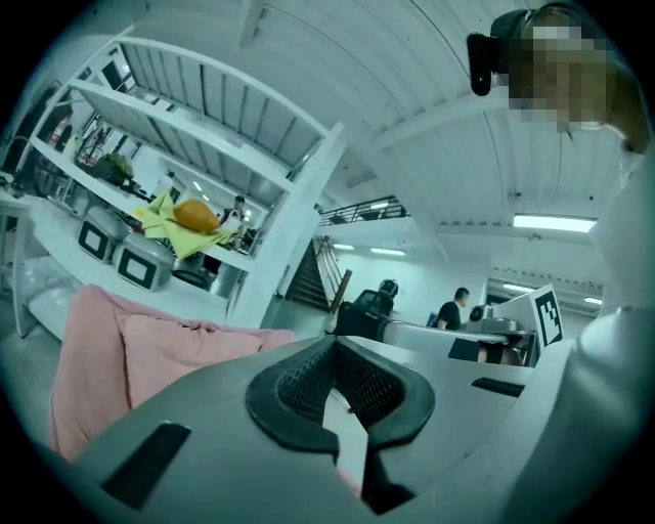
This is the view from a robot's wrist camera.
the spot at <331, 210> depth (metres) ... 5.48
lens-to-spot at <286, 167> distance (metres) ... 1.21
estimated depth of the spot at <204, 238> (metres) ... 0.53
